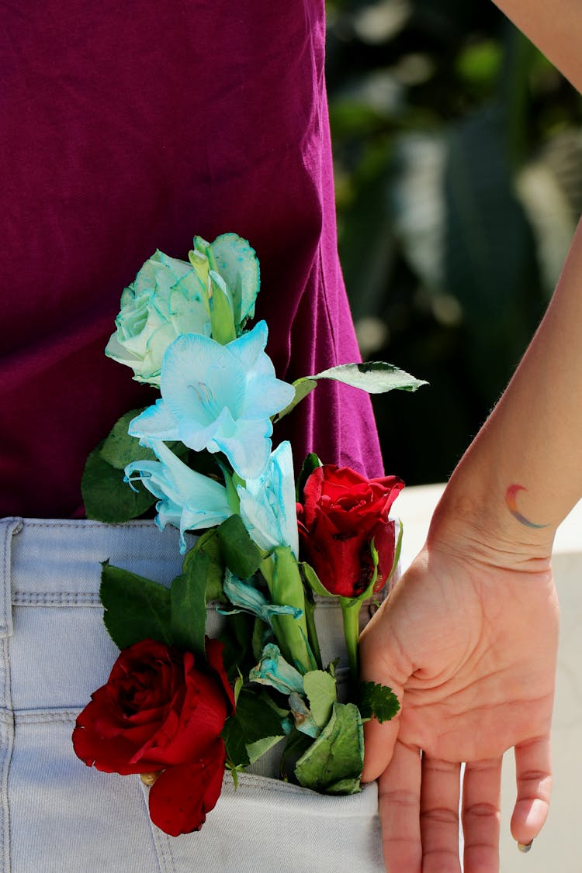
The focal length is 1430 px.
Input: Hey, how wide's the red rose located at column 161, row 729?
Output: Approx. 2.8 in
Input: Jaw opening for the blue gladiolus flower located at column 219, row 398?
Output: Approx. 2.6 in
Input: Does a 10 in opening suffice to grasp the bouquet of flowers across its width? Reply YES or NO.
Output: YES
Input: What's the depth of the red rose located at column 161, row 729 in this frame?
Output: Approx. 24.4 in
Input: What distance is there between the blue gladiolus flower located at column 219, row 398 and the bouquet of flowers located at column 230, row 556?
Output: Approx. 3.1 in
